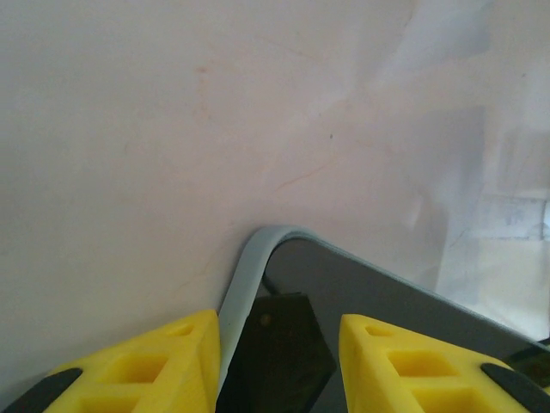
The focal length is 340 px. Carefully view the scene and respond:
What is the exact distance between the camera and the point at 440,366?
6.8 centimetres

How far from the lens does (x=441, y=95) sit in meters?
0.22

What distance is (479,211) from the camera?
279 mm

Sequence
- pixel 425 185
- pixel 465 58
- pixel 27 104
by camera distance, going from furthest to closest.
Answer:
pixel 465 58 > pixel 425 185 > pixel 27 104

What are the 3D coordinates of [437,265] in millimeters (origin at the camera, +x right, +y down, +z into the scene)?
(107, 39, 222)

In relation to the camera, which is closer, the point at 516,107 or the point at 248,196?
the point at 248,196

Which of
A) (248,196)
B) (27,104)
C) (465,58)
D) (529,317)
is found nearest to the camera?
(27,104)

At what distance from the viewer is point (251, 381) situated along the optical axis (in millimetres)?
95

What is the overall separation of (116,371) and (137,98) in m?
0.06

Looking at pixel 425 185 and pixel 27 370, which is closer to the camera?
pixel 27 370

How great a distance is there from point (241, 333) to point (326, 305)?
30 mm

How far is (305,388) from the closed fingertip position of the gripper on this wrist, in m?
0.02

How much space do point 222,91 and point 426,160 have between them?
14.8 centimetres

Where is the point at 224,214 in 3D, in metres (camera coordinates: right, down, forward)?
(-0.016, 0.003, 0.104)

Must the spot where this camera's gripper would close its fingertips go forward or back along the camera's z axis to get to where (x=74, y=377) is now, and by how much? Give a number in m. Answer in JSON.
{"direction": "back", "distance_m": 0.032}

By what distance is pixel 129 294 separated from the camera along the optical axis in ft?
0.28

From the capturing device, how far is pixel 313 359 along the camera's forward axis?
0.10 meters

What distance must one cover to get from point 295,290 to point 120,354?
0.05 metres

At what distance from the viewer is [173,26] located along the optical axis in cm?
9.0

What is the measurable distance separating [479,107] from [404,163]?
0.14 m

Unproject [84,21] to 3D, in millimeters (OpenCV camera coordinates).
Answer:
(-43, -42, 75)

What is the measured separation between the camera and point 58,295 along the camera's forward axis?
7.4cm

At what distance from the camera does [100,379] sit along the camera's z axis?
0.06 metres

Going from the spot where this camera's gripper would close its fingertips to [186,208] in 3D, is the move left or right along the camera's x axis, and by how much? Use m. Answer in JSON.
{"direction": "left", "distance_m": 0.026}

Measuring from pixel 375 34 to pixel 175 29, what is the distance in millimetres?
106

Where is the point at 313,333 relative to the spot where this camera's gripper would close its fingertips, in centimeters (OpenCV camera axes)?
(1.0, 0.4, 1.0)

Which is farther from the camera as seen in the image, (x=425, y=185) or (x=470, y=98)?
(x=470, y=98)
